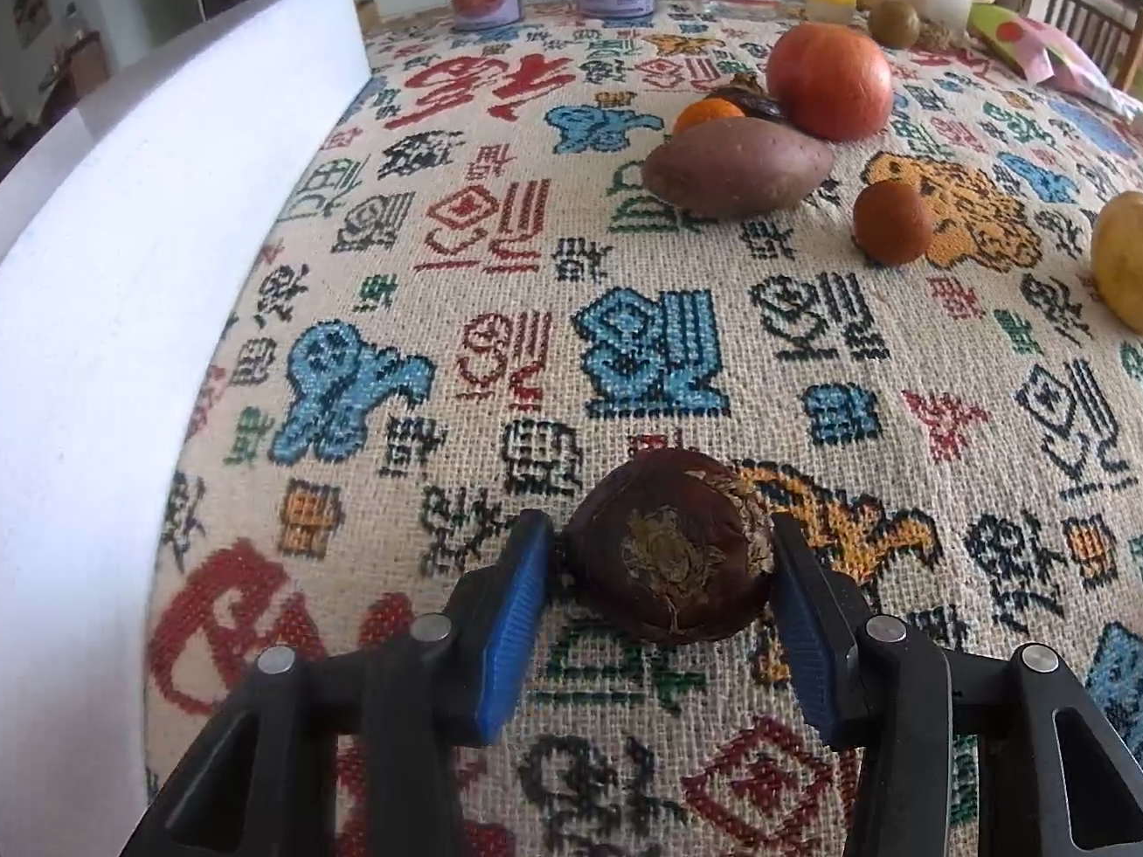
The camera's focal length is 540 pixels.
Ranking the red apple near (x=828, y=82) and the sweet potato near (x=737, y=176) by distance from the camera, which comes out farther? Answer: The red apple.
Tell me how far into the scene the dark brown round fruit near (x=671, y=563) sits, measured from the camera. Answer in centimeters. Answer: 9.7 cm.
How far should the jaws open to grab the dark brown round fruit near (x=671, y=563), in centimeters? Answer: 4.2 cm.
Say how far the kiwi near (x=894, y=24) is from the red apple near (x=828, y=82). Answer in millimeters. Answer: 247 mm.
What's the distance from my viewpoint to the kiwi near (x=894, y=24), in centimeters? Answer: 35.0 cm.
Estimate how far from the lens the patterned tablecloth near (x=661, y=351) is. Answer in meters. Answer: 0.162 m.
